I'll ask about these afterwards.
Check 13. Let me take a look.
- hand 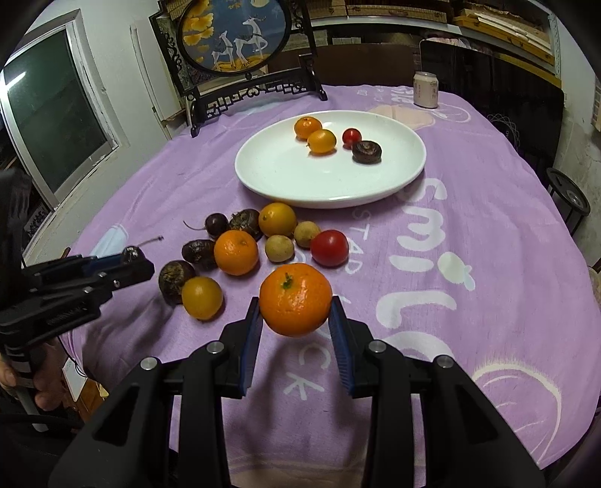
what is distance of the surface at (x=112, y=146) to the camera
The surface at (x=112, y=146) sits about 985 mm away.

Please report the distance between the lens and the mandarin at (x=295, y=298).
I'd estimate 103 mm.

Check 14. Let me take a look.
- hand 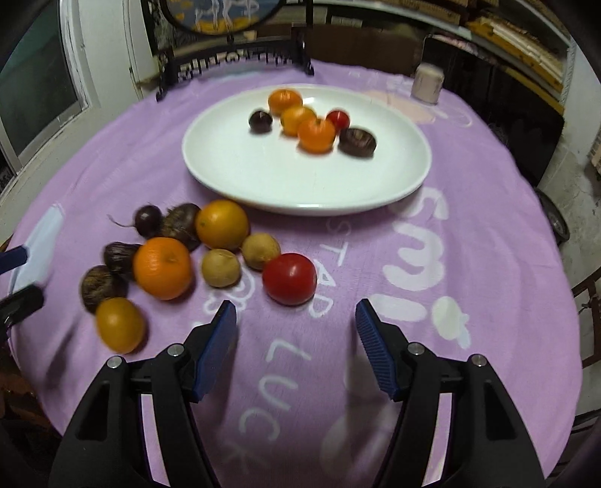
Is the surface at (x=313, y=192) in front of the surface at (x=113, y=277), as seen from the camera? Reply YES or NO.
NO.

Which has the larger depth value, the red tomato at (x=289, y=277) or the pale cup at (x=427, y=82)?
The farther one is the pale cup.

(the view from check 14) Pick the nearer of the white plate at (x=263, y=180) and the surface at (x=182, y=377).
Looks like the surface at (x=182, y=377).

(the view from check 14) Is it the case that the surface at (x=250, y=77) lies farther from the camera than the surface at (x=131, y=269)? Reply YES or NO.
YES.

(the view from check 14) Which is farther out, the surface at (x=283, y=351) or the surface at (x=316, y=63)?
Farther: the surface at (x=316, y=63)

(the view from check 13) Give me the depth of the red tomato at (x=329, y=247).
Estimated at 185 mm.

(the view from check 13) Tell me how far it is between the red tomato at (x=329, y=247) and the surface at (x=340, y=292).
Close to 37 mm.

